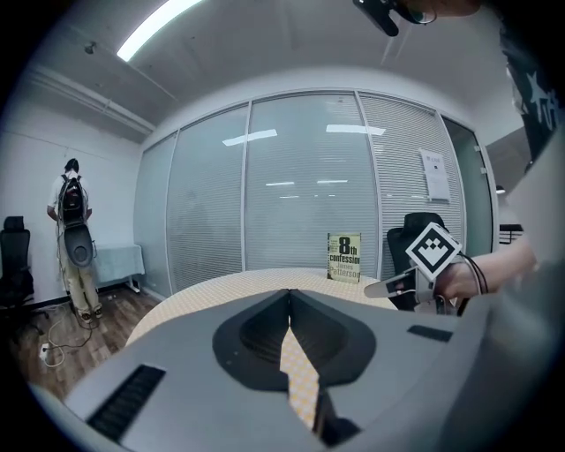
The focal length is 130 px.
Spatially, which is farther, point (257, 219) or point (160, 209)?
point (160, 209)

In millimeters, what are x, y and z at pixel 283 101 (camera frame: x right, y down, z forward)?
(2, -1247, 1055)

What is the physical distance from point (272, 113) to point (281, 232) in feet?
3.79

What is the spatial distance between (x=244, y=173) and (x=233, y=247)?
65.4 centimetres

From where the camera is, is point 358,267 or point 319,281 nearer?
point 358,267

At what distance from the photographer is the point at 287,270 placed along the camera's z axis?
84.5 centimetres

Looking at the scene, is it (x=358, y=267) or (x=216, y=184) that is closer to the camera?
(x=358, y=267)

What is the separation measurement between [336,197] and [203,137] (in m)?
1.55

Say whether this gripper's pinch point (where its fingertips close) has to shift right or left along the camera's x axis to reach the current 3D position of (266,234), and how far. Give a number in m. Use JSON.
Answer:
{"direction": "left", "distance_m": 0.148}

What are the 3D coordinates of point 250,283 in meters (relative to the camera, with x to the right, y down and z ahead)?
(-0.170, 0.297, 0.637)

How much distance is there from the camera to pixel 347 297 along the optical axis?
467 millimetres

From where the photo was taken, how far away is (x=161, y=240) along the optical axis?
1.30 metres

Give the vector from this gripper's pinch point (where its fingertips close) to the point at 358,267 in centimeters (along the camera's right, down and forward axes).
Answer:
(35.2, 14.5, 46.4)

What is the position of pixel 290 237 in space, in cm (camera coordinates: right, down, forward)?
(5.6, 8.8, 102.1)

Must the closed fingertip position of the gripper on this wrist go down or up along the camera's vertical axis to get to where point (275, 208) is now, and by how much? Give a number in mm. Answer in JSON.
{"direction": "up", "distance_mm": 187}

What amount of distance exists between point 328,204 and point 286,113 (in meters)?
0.96

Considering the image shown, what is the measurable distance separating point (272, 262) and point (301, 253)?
24.4cm

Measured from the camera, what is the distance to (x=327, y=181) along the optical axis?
3.204 feet

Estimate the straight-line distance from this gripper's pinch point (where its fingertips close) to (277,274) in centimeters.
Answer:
70.0

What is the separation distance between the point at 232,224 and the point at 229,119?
1.15 meters

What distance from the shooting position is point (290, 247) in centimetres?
101.9

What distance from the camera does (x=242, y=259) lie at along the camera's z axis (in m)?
1.08

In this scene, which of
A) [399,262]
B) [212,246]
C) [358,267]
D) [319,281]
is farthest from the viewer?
[212,246]

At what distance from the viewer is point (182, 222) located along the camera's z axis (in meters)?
1.23

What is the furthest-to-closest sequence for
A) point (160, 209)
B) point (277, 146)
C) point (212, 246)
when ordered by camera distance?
point (160, 209) > point (212, 246) > point (277, 146)

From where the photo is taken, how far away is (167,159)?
1.32 m

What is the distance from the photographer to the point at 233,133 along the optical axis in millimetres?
1138
